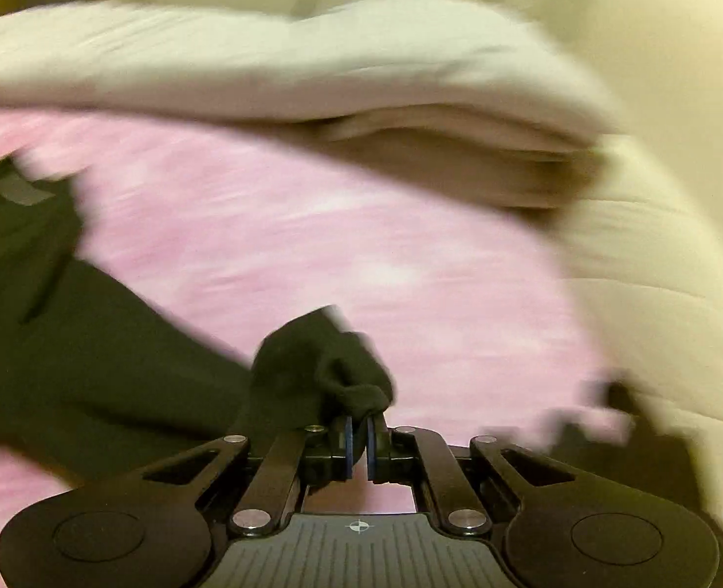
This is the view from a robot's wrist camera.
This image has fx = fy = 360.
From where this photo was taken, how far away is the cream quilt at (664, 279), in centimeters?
Seen from the camera, the cream quilt at (664, 279) lies at a depth of 42.9 cm.
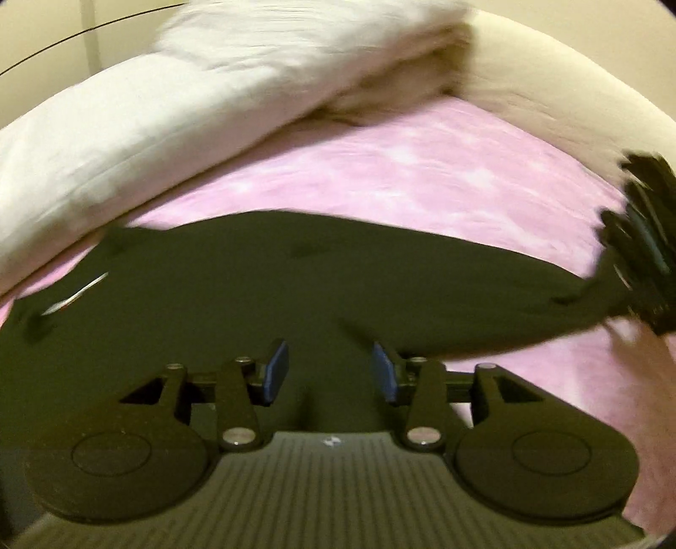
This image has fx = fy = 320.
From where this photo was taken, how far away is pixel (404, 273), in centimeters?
Seen from the camera, pixel (404, 273) lies at a depth of 26.7 cm.
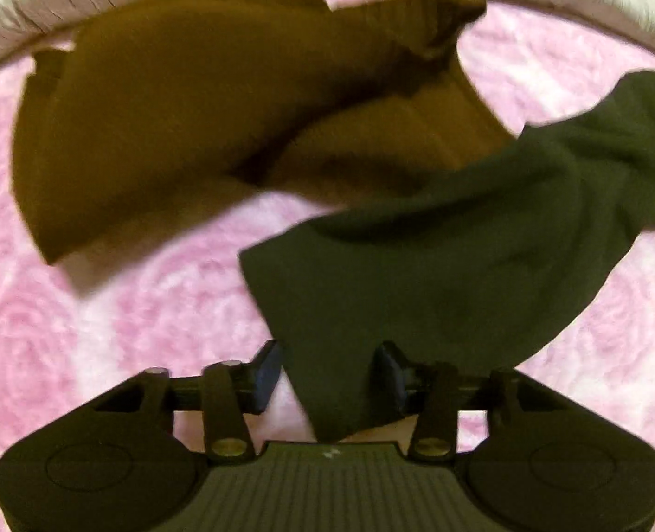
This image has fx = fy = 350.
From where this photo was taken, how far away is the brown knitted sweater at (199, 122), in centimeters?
Seen from the camera, the brown knitted sweater at (199, 122) lies at a depth of 13.4 cm.
